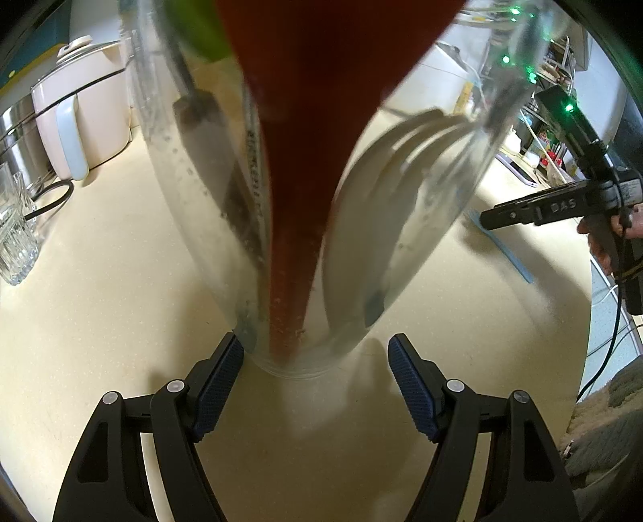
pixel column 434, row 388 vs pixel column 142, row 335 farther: pixel column 142, row 335
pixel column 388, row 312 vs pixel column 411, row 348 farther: pixel column 388, row 312
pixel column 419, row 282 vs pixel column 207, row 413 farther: pixel column 419, row 282
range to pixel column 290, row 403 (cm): 11
